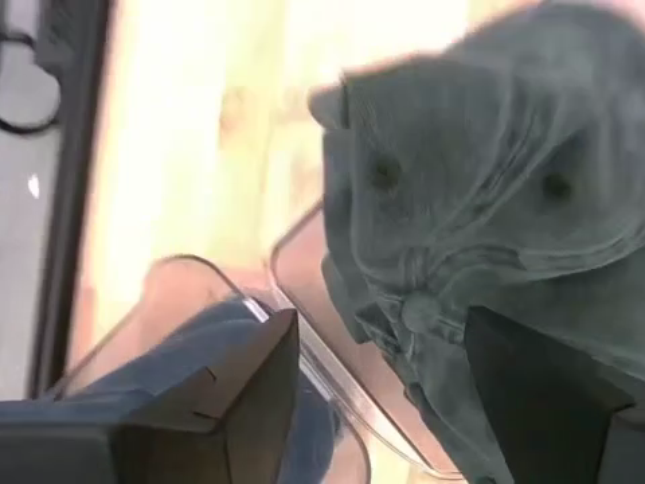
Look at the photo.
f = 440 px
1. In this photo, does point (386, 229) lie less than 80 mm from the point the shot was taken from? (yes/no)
No.
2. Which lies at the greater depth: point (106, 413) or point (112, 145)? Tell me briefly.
Of the two, point (106, 413) and point (112, 145), the farther is point (112, 145).
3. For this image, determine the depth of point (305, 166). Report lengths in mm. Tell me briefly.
The camera sees point (305, 166) at a depth of 341 mm.
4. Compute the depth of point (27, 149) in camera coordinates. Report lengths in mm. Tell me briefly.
Measured from the camera, point (27, 149) is 1456 mm away.
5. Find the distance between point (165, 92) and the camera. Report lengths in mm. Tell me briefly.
Point (165, 92) sits 371 mm from the camera.
